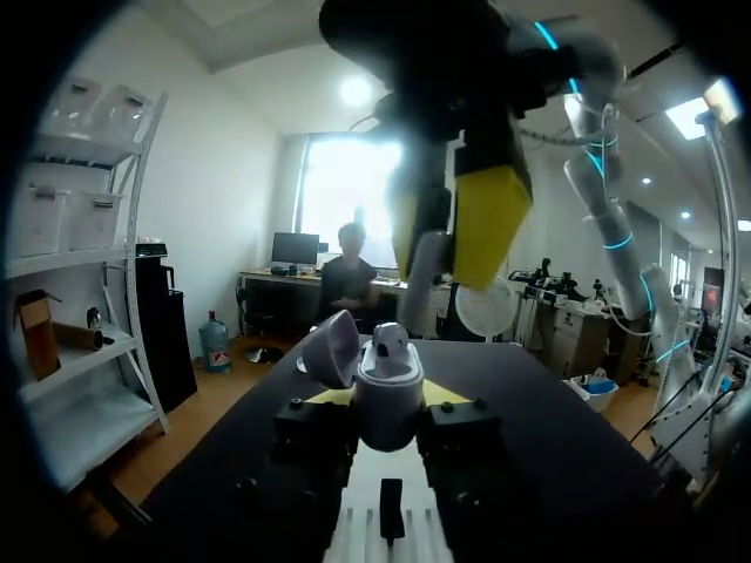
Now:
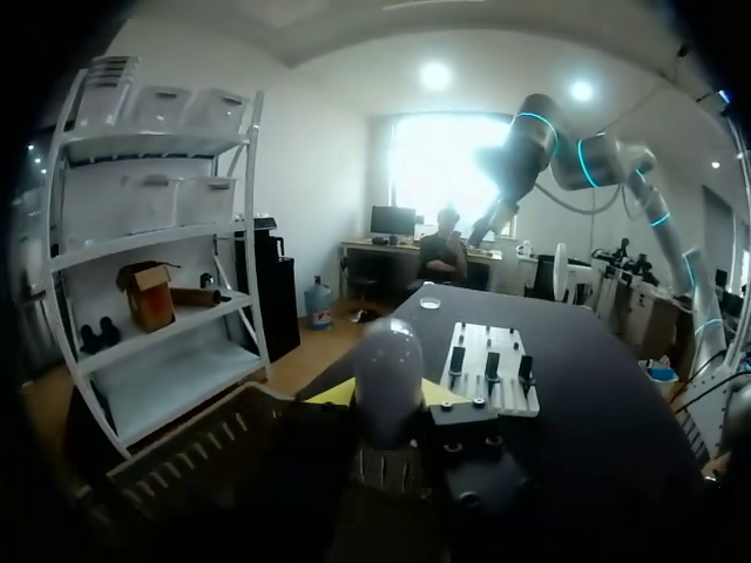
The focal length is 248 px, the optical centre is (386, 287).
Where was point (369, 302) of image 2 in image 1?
[268, 338]
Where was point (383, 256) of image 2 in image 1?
[283, 287]
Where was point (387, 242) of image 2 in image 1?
[287, 272]
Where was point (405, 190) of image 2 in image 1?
[311, 214]
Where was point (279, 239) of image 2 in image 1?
[169, 269]
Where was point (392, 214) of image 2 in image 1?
[295, 241]
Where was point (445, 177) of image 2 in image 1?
[352, 202]
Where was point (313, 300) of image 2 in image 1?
[208, 339]
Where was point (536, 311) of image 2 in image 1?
[456, 362]
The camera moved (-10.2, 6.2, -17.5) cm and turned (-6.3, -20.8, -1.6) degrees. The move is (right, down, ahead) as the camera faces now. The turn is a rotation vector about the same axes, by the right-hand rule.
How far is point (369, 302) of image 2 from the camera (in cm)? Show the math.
Match in image 1: (268, 338)
Lens distortion: too large to triangulate
Estimated depth ≈ 296.8 cm
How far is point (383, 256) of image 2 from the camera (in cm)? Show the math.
Match in image 1: (283, 287)
Lens distortion: small
Corrected for the turn = (283, 287) rotated by (6.3, 20.8, 1.6) degrees = (379, 259)
Parallax in x = 379 - 383 = -4 px, too small to triangulate
Estimated depth ≈ 306.4 cm
